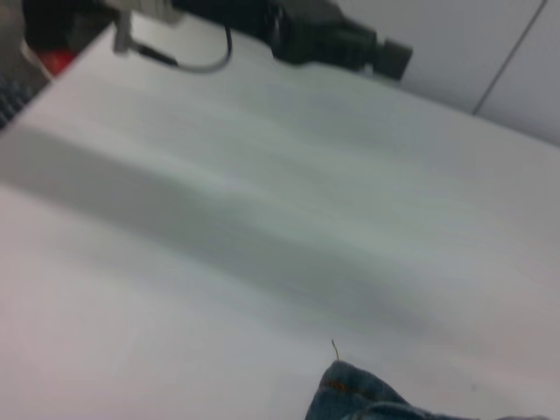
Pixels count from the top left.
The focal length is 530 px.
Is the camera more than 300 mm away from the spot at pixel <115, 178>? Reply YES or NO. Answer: YES.
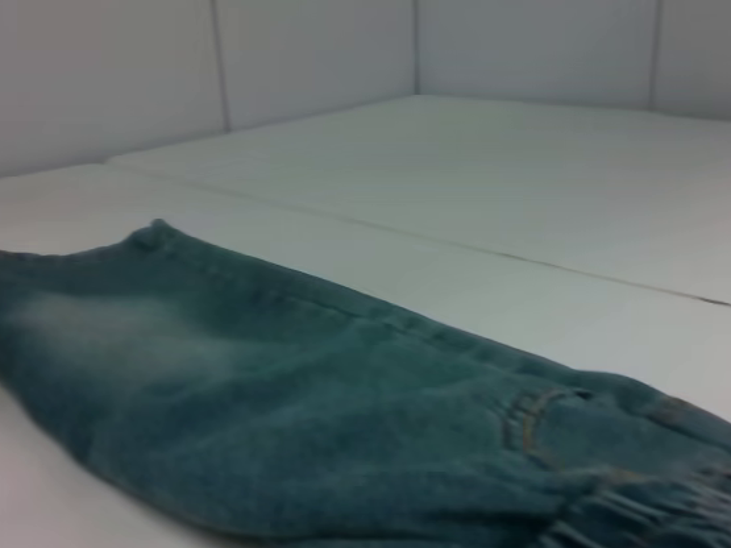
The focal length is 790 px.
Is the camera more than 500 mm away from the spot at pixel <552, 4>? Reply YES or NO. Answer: YES.
